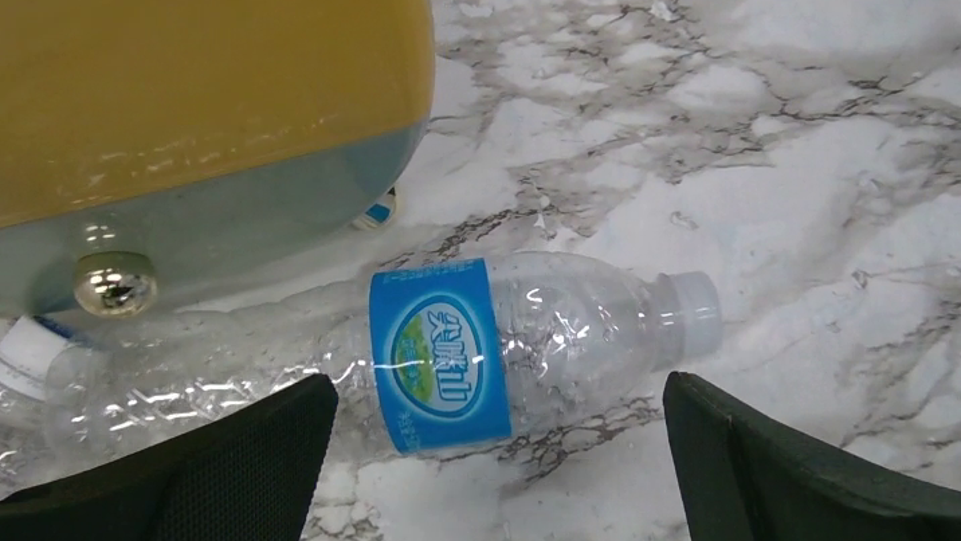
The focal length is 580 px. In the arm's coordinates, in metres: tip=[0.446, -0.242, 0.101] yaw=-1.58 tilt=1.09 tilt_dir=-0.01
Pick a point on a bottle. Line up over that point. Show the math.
Bottle: at (494, 347)
Where the gripper would land: (502, 396)
Offset right in the image: about -0.002 m
Offset up in the image: about 0.015 m
Image right, in the arm's axes = (cos(yaw), sin(yaw)) = (cos(-1.58), sin(-1.58)) = (-0.009, -1.000)
Image up, in the arm's axes = (-sin(yaw), cos(yaw)) = (1.000, -0.009)
Move = offset right * image right + offset up * image up = -0.002 * (-0.009, -1.000) + 0.015 * (1.000, -0.009) = (0.015, 0.002) m
New position = tip + move = (0.446, -0.242) + (0.015, 0.002) = (0.461, -0.240) m
Length of the move = sqrt(0.015^2 + 0.002^2) = 0.015 m
Lined up before the move (within 0.02 m)? 0.015 < 0.02, so yes
